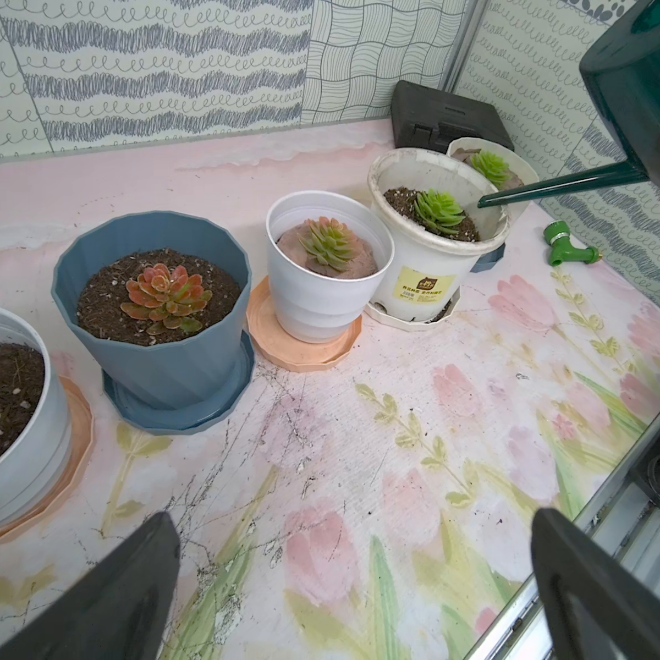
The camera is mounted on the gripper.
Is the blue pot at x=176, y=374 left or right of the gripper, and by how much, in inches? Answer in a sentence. Centering the tool tip on the blue pot at x=176, y=374 calls for a sideways translation of 5.3in left.
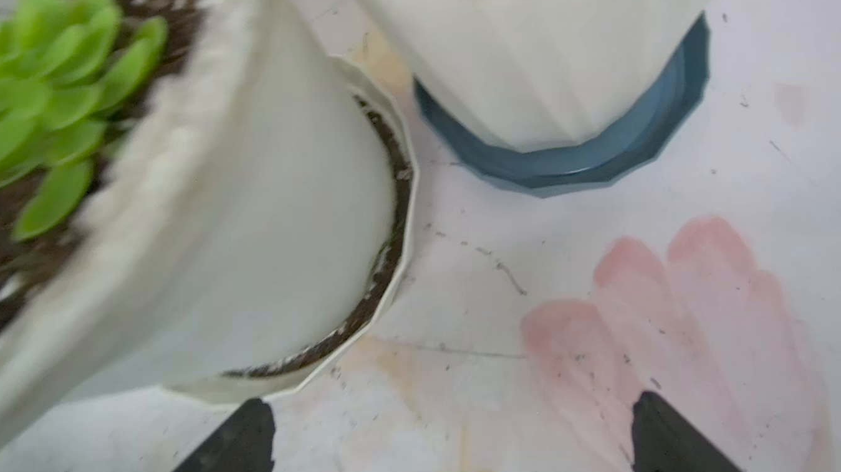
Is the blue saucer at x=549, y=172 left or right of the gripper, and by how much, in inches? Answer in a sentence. Centering the tool tip on the blue saucer at x=549, y=172 calls for a sideways translation of 1.8in right.
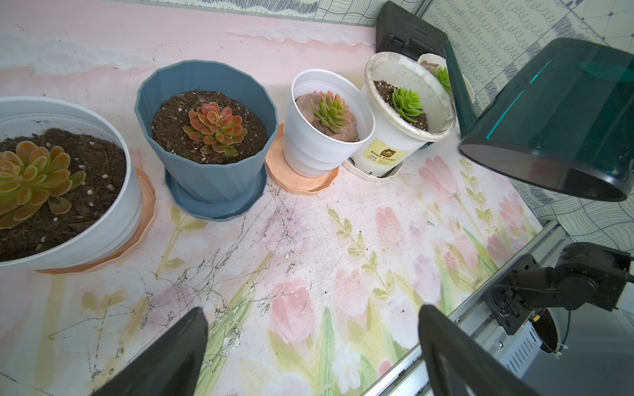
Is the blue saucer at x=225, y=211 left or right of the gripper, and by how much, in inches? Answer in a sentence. Centering the tool tip on the blue saucer at x=225, y=211 calls for a sideways translation of 4.8in left.
